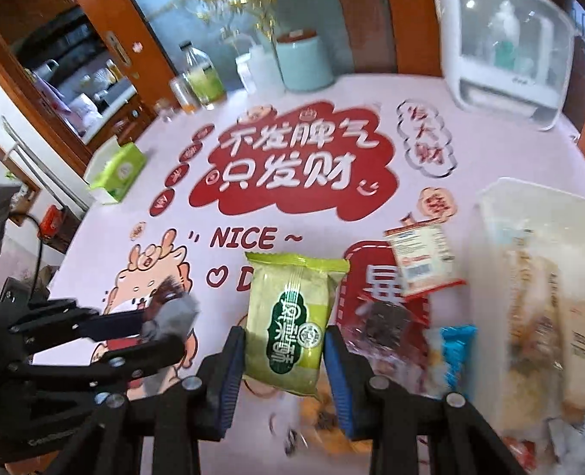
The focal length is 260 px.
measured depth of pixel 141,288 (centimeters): 33
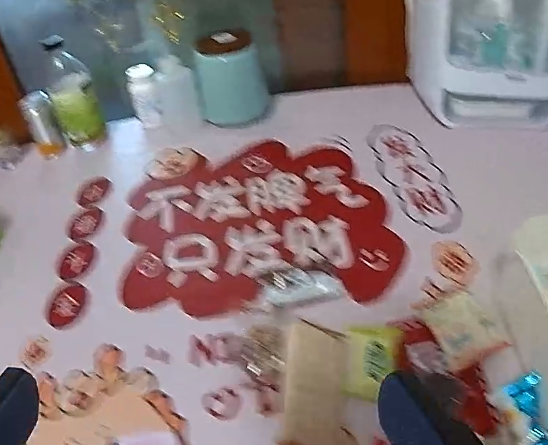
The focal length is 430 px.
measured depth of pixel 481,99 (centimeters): 58
